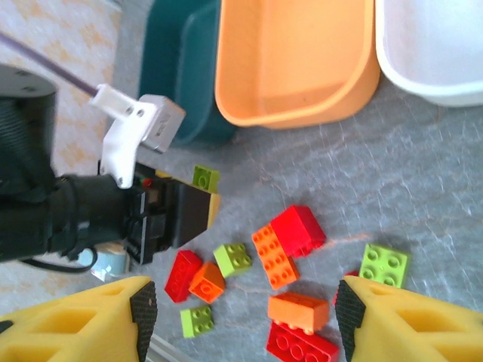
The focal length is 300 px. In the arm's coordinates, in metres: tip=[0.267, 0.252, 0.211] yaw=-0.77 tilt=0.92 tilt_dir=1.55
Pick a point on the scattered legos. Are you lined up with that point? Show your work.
Scattered legos: pixel (298, 230)
Where the gripper would land if it went straight down: (400, 253)
Gap right in the picture: about -0.081 m
Gap up in the picture: about 0.016 m
Picture right, in the arm's axes = (cos(yaw), sin(yaw)) = (cos(-0.77), sin(-0.77)) = (0.718, -0.696)
Picture up, in the arm's axes = (-sin(yaw), cos(yaw)) = (0.696, 0.718)
Move = gap right * picture right + gap up * picture up = -0.081 * (0.718, -0.696) + 0.016 * (0.696, 0.718) = (-0.047, 0.068) m
New position = tip + move = (0.267, 0.252) + (-0.047, 0.068) = (0.220, 0.320) m
Distance to move = sqrt((-0.047)^2 + 0.068^2) = 0.083 m
Lined up (within 0.02 m)? 0.083 >= 0.02, so no
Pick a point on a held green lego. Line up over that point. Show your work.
Held green lego: pixel (204, 179)
Where the gripper would land if it went straight down: (400, 253)
Gap right in the picture: about -0.164 m
Gap up in the picture: about 0.068 m
Picture right, in the arm's axes = (cos(yaw), sin(yaw)) = (cos(-0.77), sin(-0.77)) = (0.718, -0.696)
Picture up, in the arm's axes = (-sin(yaw), cos(yaw)) = (0.696, 0.718)
Move = gap right * picture right + gap up * picture up = -0.164 * (0.718, -0.696) + 0.068 * (0.696, 0.718) = (-0.070, 0.163) m
New position = tip + move = (0.267, 0.252) + (-0.070, 0.163) = (0.197, 0.415) m
Distance to move = sqrt((-0.070)^2 + 0.163^2) = 0.177 m
Lined up before the move (within 0.02 m)? 0.177 >= 0.02, so no
